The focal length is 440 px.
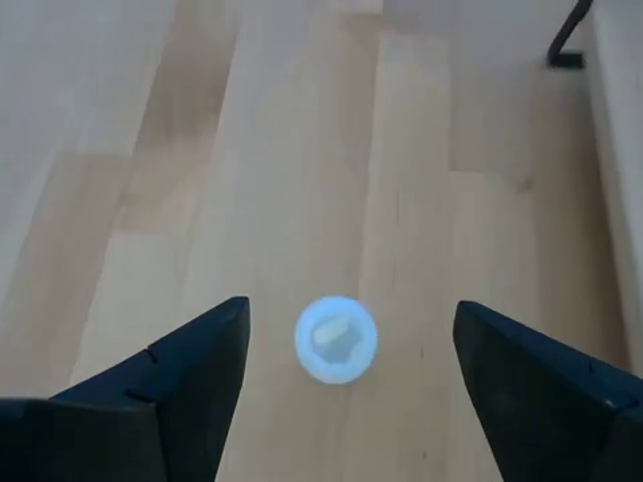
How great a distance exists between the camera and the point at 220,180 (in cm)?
25.3

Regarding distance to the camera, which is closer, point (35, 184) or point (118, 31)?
point (35, 184)

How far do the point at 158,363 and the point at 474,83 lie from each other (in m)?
0.267

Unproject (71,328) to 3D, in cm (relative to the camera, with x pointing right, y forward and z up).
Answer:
(-13.2, 22.5, -4.6)

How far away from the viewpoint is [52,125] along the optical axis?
0.267 meters

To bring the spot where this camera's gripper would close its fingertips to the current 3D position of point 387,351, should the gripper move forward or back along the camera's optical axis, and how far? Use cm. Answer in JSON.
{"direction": "forward", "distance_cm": 11.1}

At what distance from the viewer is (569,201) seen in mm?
246

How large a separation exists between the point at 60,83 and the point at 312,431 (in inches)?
10.44

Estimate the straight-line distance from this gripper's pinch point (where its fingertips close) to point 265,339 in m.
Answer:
0.123

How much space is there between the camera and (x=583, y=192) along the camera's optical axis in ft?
0.814

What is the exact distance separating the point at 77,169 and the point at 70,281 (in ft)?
0.230

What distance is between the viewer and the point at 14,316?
0.228m

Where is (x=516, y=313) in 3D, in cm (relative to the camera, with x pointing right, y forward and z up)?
(10.1, 22.5, -3.8)

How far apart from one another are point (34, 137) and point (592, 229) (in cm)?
33.5

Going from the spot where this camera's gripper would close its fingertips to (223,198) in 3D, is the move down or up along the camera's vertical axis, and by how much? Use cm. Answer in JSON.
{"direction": "up", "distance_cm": 4.4}

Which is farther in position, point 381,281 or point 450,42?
point 450,42

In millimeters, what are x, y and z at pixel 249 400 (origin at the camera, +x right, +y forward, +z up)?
(-36, 213, -79)

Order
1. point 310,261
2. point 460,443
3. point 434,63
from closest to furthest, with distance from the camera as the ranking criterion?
point 460,443, point 310,261, point 434,63

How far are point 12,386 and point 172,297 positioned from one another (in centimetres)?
9.0

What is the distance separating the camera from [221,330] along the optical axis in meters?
0.084

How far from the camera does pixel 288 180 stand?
25.3 centimetres

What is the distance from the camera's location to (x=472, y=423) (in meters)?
0.208

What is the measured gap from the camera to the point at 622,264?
0.641 ft

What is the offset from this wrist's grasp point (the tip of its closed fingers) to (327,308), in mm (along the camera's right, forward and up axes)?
(-6, 58, -6)

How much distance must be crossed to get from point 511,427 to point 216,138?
229 mm

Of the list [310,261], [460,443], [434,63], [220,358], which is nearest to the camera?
[220,358]

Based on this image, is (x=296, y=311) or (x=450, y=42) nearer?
(x=296, y=311)
